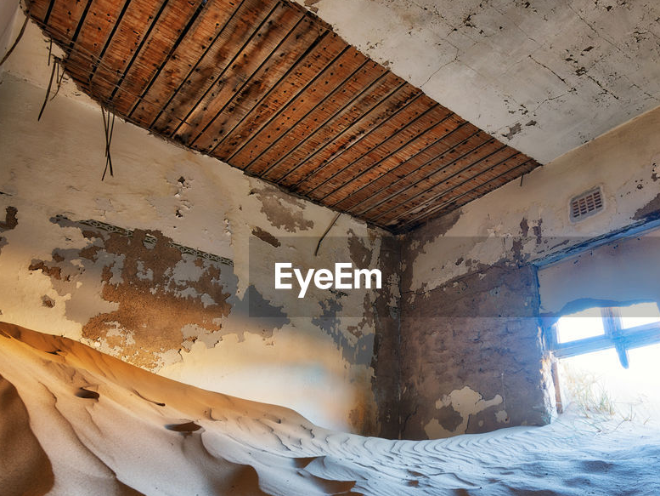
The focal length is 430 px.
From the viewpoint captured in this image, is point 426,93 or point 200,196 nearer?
point 426,93

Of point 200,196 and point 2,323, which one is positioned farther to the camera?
point 200,196

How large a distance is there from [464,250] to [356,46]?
2433 mm

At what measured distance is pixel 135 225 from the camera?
3.89 m

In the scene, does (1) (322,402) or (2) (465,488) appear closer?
(2) (465,488)

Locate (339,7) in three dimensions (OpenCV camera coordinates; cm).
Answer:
(10, -151, 286)

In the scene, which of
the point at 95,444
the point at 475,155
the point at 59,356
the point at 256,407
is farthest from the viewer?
the point at 475,155

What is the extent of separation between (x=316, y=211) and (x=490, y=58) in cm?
258

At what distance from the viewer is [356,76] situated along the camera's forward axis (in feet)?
11.0

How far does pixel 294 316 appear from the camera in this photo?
435cm

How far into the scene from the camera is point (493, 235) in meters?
4.31

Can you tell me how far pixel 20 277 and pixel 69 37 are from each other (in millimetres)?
1682

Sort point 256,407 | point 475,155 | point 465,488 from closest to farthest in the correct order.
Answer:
point 465,488, point 256,407, point 475,155

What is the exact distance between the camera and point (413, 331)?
4794 millimetres

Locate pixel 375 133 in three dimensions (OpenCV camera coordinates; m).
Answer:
(0.45, -1.02, 3.93)

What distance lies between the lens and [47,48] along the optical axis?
11.9 feet

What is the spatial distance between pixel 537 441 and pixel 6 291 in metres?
3.77

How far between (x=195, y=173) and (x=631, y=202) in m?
3.85

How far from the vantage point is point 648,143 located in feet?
10.4

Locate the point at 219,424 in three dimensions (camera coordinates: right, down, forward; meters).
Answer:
(-0.58, 0.98, 2.47)

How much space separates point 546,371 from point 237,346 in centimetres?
276

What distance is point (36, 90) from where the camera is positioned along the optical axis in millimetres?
3836

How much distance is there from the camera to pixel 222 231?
4264 mm
